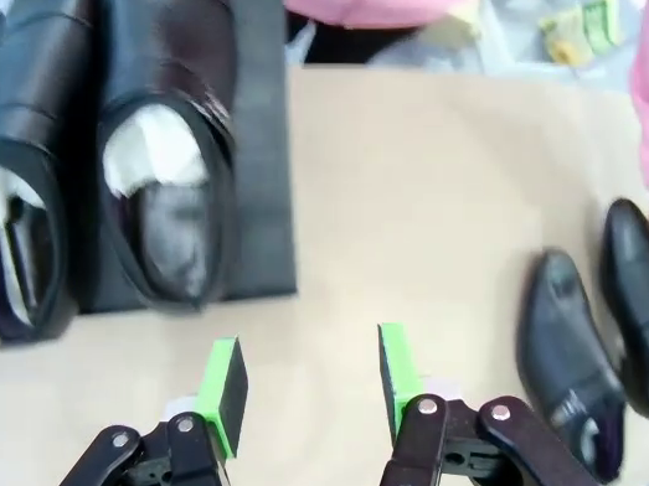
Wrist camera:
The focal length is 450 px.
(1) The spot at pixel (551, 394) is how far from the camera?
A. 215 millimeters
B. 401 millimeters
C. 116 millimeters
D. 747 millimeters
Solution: B
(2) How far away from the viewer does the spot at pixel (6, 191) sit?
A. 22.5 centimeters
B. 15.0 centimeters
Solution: A
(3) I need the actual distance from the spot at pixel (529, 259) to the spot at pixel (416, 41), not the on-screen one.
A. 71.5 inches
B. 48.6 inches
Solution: B
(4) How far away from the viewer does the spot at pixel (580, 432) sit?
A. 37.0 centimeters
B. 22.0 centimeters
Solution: A
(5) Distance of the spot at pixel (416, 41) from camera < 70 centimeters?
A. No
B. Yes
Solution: A
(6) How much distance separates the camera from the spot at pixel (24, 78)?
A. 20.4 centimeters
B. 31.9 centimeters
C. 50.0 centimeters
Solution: A
